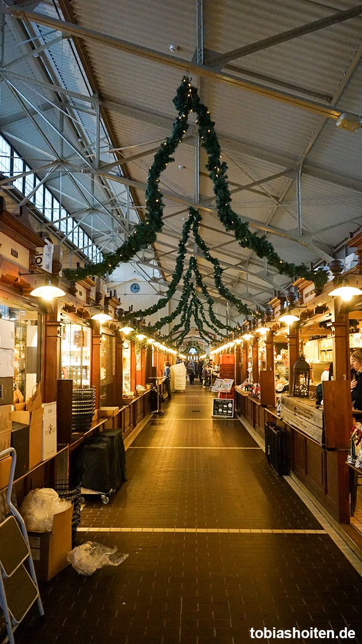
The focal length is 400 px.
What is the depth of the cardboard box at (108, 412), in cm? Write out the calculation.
Endpoints: (99, 411), (118, 411)
Real size: about 33.4 cm
Apparent size = 118 - 99 = 19 px
Distance from the camera = focal length * real size / apparent size = 400 * 33.4 / 19 = 703.2 cm
